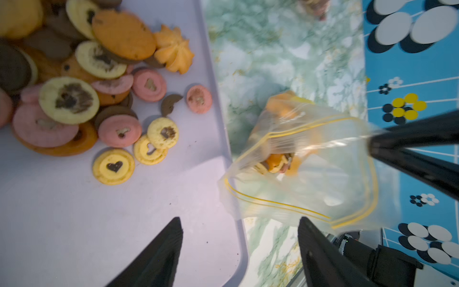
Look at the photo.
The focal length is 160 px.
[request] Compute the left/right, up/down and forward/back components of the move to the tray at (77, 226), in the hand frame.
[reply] 13.6 centimetres to the left, 3.9 centimetres down, 2.7 centimetres forward
